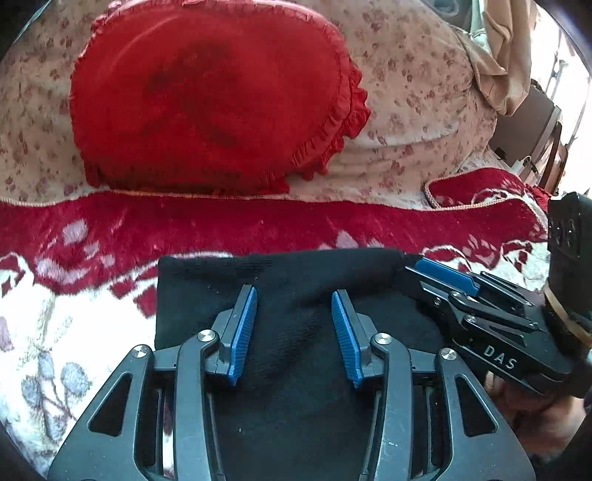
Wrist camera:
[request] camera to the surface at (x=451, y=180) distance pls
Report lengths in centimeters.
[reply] about 43.5 cm
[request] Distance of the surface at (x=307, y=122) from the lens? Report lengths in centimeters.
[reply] about 24.6 cm
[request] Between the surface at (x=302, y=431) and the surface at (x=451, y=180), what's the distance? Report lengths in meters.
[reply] about 0.573 m
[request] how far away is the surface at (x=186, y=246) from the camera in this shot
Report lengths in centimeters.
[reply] about 16.9 cm
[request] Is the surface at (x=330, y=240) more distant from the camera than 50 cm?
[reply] no
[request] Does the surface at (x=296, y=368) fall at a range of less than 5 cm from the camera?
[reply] no
